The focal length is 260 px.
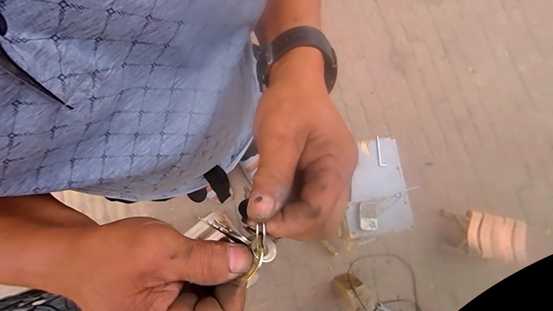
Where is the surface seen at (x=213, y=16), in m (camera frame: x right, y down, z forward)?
(-0.043, -0.094, 0.175)

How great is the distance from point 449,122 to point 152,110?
1618mm

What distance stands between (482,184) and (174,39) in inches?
64.14

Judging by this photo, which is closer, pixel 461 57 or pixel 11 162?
pixel 11 162

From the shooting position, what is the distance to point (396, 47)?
4.837ft

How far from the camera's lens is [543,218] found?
49.94 inches

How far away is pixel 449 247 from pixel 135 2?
155.9 cm

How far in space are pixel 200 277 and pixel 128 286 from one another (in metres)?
0.039

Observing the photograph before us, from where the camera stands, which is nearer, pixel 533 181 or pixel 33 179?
pixel 33 179

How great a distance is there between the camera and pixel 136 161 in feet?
0.710

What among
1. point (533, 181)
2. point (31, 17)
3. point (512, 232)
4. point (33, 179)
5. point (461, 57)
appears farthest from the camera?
point (461, 57)

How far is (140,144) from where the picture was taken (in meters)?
0.214

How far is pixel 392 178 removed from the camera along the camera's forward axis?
899mm

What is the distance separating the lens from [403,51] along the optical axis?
1.484 m

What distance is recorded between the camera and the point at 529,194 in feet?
4.347

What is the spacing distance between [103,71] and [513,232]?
5.170 ft

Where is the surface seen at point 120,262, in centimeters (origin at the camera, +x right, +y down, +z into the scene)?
(-8.9, 6.1, 14.7)

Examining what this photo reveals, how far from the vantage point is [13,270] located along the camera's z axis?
164 millimetres

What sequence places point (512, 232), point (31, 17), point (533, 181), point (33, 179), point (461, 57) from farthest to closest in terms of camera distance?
point (461, 57) > point (533, 181) > point (512, 232) > point (33, 179) > point (31, 17)

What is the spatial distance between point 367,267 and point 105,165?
1.281m

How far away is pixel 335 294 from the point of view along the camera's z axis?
1221 millimetres

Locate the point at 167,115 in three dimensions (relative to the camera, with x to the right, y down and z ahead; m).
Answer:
(-0.090, -0.033, 0.214)
